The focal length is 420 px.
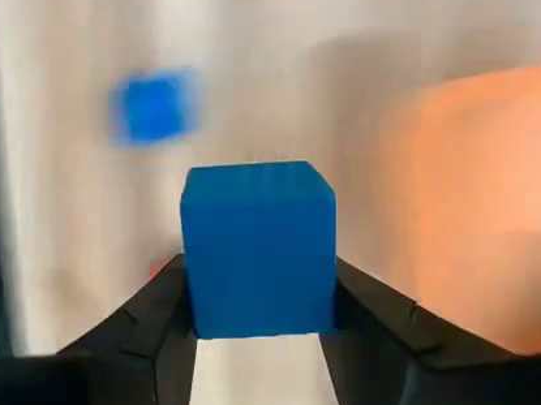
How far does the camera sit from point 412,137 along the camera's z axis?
22.5 centimetres

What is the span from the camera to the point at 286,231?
0.268ft

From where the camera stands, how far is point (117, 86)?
0.222 metres

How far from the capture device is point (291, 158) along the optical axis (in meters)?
0.227

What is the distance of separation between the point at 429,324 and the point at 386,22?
18.4 cm

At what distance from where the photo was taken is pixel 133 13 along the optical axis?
0.707ft

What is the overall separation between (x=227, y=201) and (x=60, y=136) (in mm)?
188

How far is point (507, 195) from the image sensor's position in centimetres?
22.9

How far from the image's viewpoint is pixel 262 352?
247 mm

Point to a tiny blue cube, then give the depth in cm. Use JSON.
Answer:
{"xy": [258, 246], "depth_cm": 8.2}

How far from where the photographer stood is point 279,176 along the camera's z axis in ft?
0.301

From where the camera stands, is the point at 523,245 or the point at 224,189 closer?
the point at 224,189

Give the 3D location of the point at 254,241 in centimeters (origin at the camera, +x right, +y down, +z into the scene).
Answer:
(-0.3, 0.8, 8.2)

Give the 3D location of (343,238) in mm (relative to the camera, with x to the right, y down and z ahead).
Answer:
(38, 20, 234)

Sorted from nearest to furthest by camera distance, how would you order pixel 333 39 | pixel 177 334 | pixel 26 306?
1. pixel 177 334
2. pixel 333 39
3. pixel 26 306

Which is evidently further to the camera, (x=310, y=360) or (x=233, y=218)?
(x=310, y=360)

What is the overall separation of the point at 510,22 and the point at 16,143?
26.6 cm

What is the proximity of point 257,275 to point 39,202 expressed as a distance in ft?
0.656
